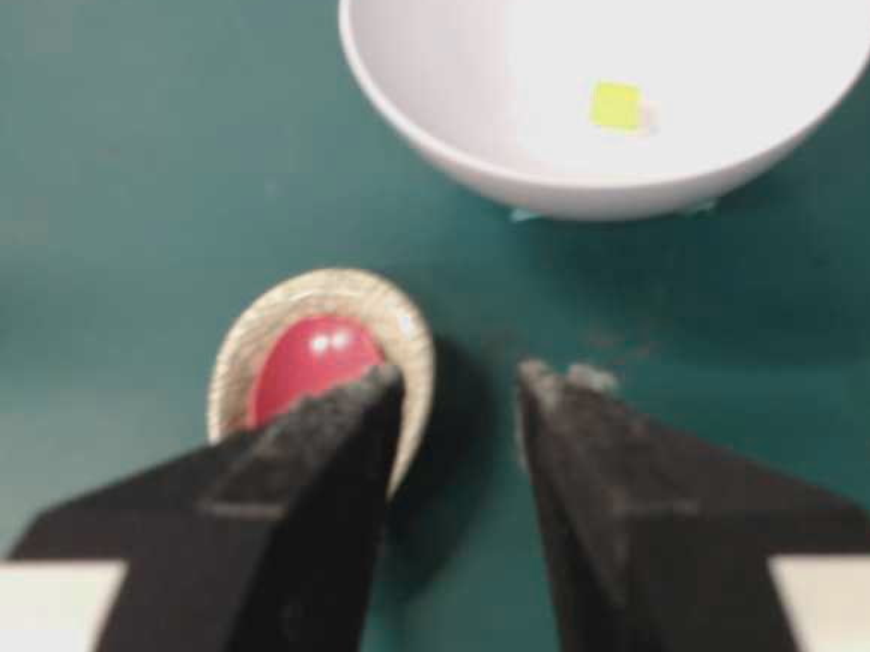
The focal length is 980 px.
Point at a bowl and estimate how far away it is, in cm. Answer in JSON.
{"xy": [573, 99], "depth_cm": 33.4}
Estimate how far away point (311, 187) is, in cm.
34.1
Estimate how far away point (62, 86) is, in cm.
37.9
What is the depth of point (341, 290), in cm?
27.7
